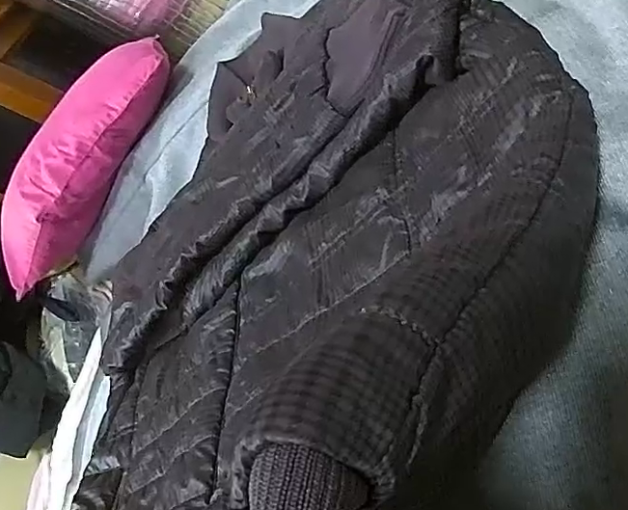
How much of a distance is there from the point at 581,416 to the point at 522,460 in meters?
0.03

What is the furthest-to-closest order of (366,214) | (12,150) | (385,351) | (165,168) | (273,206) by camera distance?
(12,150) > (165,168) > (273,206) > (366,214) > (385,351)

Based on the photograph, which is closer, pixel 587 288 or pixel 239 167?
pixel 587 288

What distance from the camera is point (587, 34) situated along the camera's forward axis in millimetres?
271

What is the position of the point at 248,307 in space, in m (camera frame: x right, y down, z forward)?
(-0.045, 0.036, 0.409)

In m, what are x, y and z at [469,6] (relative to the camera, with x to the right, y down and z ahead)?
(0.091, -0.148, 0.317)

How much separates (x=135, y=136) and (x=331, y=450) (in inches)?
29.79

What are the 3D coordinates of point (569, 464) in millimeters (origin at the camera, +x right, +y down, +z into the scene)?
(89, 68, 180)

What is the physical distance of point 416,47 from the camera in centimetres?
31.8

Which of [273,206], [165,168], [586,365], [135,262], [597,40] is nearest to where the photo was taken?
[586,365]

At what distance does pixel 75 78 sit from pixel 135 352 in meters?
0.82

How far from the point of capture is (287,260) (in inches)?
15.02

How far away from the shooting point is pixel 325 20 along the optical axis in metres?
0.45

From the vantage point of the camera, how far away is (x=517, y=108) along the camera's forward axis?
24.9cm

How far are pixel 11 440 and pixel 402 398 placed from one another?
2.832 feet

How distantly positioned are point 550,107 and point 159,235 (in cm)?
40.5

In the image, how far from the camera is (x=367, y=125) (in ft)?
1.14

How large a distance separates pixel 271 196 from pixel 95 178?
1.573ft

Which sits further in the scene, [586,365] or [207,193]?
[207,193]

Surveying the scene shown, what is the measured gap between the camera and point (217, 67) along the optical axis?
692 millimetres

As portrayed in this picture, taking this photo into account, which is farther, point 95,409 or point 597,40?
point 95,409

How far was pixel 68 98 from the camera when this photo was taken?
0.80m

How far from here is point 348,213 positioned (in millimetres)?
343
